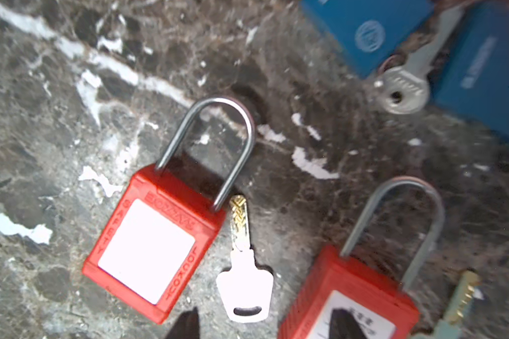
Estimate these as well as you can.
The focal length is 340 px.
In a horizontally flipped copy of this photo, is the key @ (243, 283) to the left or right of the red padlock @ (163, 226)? left
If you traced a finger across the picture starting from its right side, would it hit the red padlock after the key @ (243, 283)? yes
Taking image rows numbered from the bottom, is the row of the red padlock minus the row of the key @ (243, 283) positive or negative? positive
